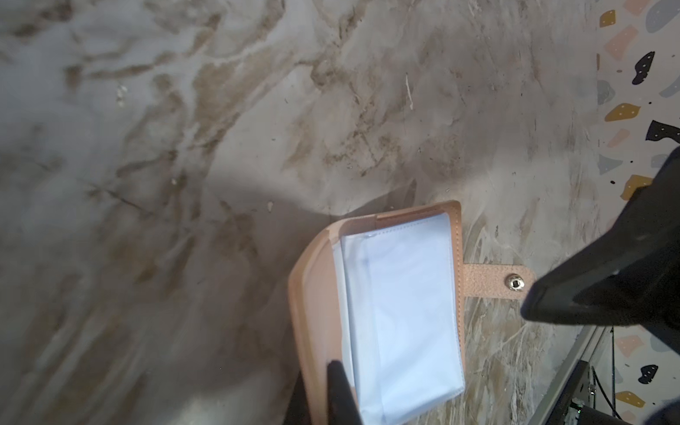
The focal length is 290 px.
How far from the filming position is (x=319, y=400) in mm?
74

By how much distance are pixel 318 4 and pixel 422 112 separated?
3.38 inches

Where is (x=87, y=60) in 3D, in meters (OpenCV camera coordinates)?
(-0.073, -0.041, 0.080)

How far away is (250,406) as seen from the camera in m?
0.113

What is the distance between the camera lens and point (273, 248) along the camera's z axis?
0.120 meters

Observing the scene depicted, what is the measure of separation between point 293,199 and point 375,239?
0.045 meters

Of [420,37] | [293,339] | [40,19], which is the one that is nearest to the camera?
[40,19]

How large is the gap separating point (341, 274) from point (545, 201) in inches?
12.13

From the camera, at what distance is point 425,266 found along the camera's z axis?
160 mm

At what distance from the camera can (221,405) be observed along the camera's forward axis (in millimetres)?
106

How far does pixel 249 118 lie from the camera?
4.42 inches

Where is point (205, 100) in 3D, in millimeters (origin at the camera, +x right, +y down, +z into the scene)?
(-48, -37, 102)

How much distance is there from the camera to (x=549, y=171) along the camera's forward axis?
1.131 feet

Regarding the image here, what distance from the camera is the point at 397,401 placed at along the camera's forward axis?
153mm

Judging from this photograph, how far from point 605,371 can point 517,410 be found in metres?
0.404

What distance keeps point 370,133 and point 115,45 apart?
11.1 cm

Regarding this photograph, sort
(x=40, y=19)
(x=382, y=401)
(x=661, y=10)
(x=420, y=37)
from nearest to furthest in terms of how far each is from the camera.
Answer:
(x=40, y=19) → (x=382, y=401) → (x=420, y=37) → (x=661, y=10)

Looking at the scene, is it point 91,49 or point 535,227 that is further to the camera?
point 535,227

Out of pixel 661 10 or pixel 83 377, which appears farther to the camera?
pixel 661 10

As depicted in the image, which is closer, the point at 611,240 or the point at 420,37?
the point at 611,240

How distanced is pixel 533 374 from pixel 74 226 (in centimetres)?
40.2

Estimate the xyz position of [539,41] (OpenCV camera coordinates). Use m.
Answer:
(0.204, -0.164, 0.318)

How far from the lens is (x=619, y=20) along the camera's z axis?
51.2 centimetres
